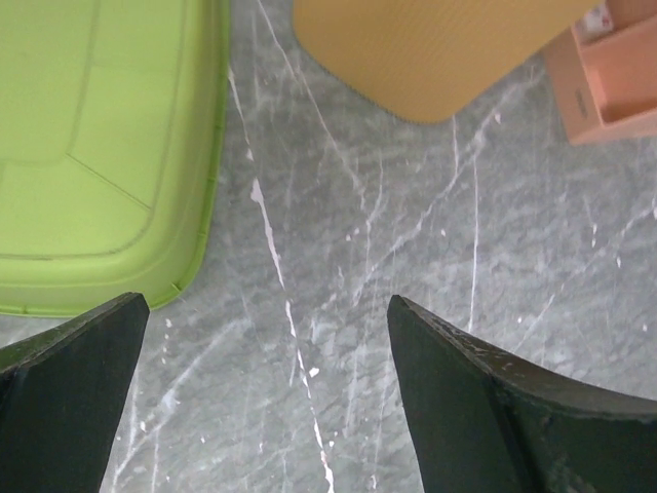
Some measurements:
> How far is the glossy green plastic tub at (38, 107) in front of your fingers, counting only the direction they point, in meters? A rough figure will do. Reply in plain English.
Along the gripper's pointing direction, the glossy green plastic tub at (38, 107) lies ahead of the fingertips by 0.19 meters.
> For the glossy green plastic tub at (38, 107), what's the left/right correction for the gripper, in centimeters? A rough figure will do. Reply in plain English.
The left/right displacement of the glossy green plastic tub at (38, 107) relative to the tool tip is 17 centimeters left.
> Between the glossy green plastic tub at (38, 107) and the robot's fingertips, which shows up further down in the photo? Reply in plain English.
The robot's fingertips are further down in the photo.
